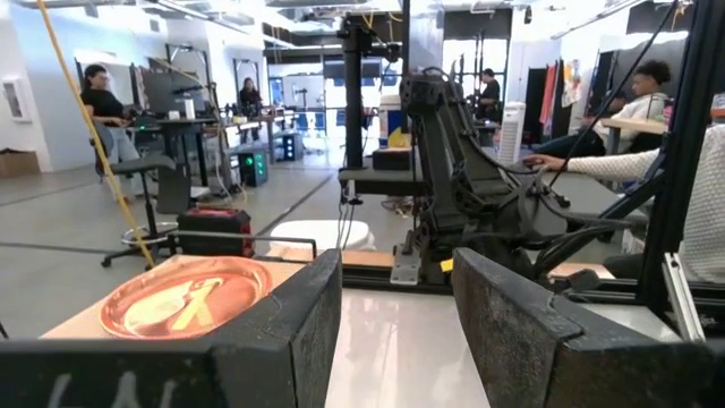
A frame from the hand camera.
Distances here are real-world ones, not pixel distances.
the spot at (681, 206) to the spot at (358, 127) straight line = 738 mm
the spot at (510, 340) to the spot at (271, 76) straight line = 5597 mm
the spot at (502, 42) to the spot at (454, 336) straight line = 5094 mm
camera-nearest of the spot at (271, 76) and the spot at (358, 127) = the spot at (358, 127)
distance from camera to the spot at (454, 336) = 551 mm
camera-to-spot at (502, 42) distance = 4759 mm
